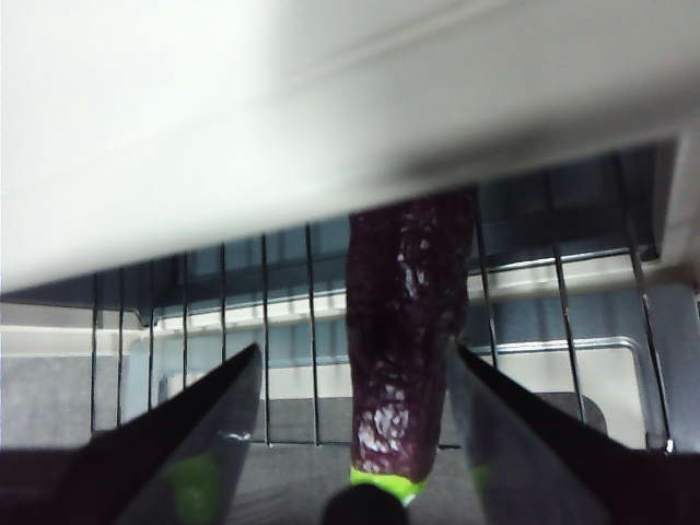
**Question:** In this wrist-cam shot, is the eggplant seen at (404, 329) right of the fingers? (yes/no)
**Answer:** yes

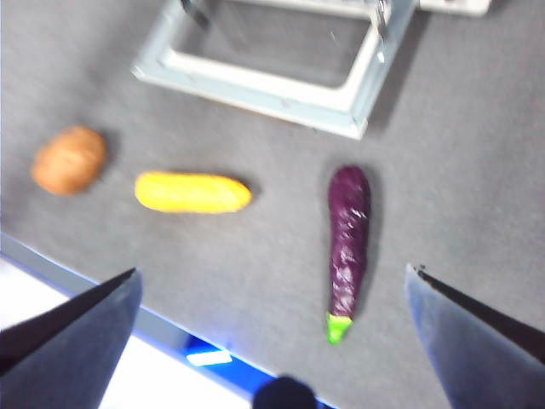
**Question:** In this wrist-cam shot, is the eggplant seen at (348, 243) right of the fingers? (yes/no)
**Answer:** yes

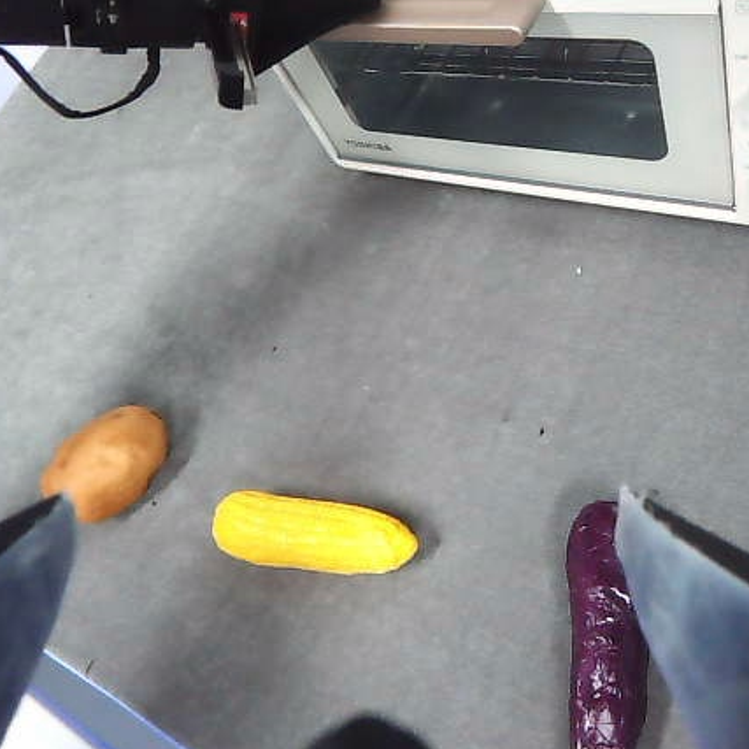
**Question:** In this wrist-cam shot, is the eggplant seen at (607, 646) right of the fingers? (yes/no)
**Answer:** yes

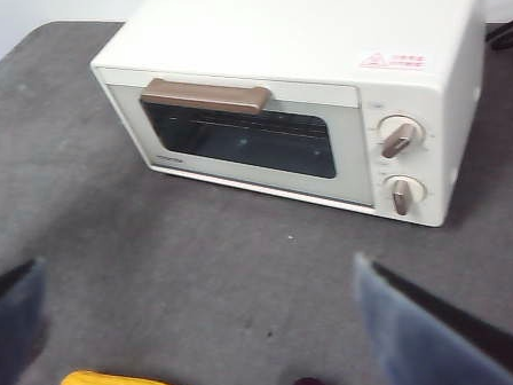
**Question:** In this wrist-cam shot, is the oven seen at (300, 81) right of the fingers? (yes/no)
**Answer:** yes

